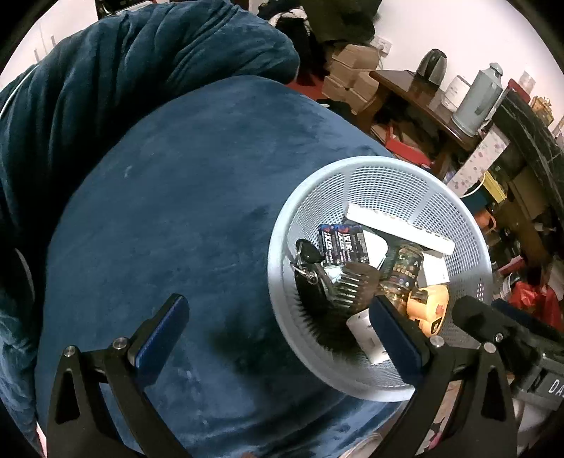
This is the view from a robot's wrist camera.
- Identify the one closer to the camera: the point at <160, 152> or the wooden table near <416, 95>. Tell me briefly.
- The point at <160, 152>, by the look of it.
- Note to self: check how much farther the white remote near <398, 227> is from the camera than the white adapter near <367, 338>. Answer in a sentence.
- The white remote near <398, 227> sits 3.1 cm further back.
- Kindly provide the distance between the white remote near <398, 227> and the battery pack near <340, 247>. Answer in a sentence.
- It's about 6.9 cm.
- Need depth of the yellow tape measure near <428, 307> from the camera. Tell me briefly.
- Roughly 15.8 cm from the viewpoint.
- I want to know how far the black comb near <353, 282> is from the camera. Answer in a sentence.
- The camera is 19.6 cm from the black comb near <353, 282>.
